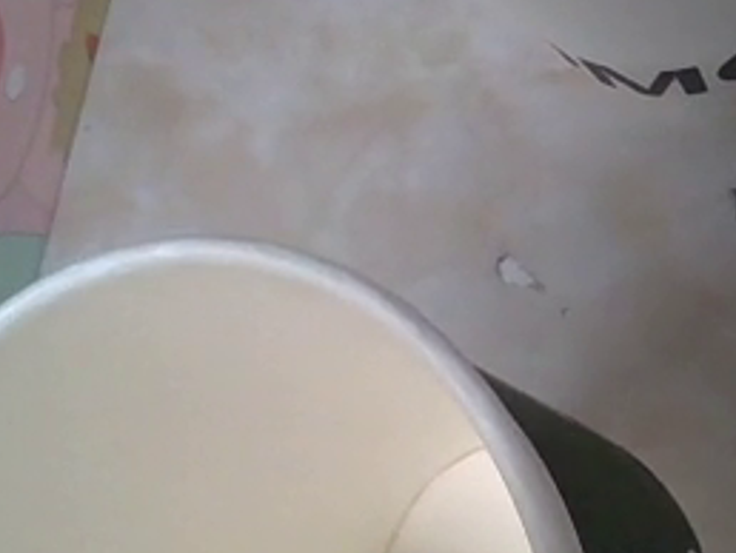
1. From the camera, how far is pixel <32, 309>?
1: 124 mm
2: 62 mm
1
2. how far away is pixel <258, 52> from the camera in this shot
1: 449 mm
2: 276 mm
2
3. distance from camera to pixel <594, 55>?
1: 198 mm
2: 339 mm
1
